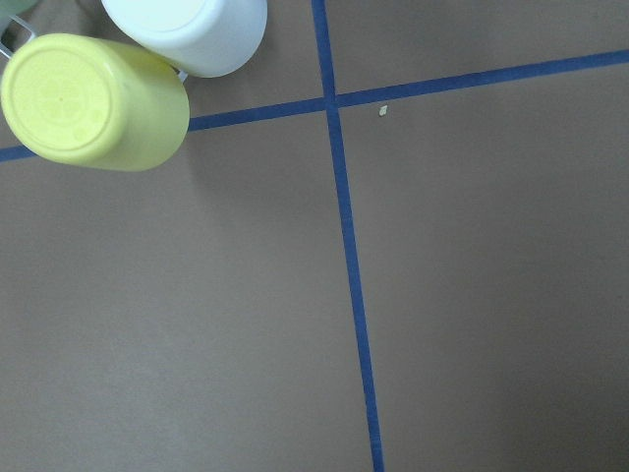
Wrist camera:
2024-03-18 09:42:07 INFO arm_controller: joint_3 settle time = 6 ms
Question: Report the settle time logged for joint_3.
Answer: The logged settle time for joint_3 is 6 ms.

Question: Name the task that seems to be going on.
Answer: Unclear; possibly handling cup-like objects

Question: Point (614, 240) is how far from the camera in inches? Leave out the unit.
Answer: 14.8

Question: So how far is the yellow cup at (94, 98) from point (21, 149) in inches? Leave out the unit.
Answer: 8.1

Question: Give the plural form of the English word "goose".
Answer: Geese

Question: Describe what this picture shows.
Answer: A yellow-green cup-like object and a rounded white one sit at the upper left of a plain grey-brown surface crossed by dark blue lines.

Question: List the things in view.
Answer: Yellow-green cup-like object, rounded white object, part of a pale green object, blue lines, small pale speck

